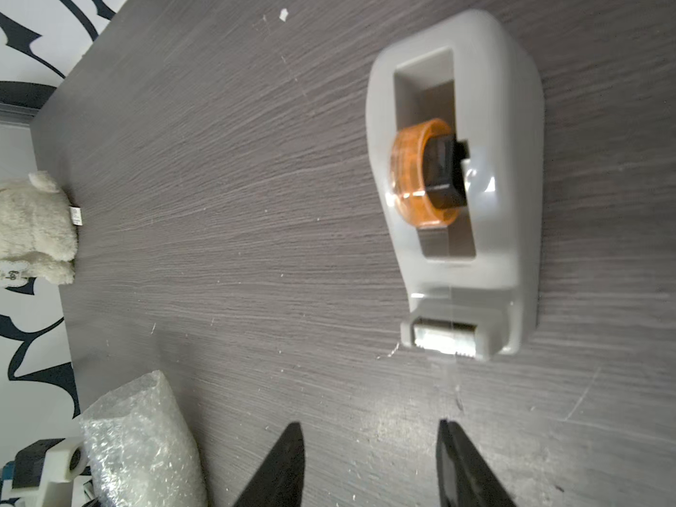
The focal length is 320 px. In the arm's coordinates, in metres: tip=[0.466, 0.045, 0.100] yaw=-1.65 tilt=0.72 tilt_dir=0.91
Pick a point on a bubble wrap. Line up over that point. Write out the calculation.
Bubble wrap: at (142, 452)
Spot straight below the gripper: (479, 347)
Gap right in the picture ≈ -0.284 m
Gap up in the picture ≈ -0.138 m
Picture right, in the arm's axes = (cos(yaw), sin(yaw)) = (cos(-1.65), sin(-1.65)) = (-0.079, -0.997)
Picture up, in the arm's axes = (-sin(yaw), cos(yaw)) = (0.997, -0.079)
Move = gap right × picture right + gap up × picture up = -0.284 × (-0.079, -0.997) + (-0.138) × (0.997, -0.079) = (-0.115, 0.294) m
New position = tip + move = (0.466, 0.045) + (-0.115, 0.294) = (0.351, 0.339) m
Distance to move = √((-0.115)² + 0.294²) = 0.316 m
Lined up before moving (within 0.02 m)? 0.316 ≥ 0.02, so no
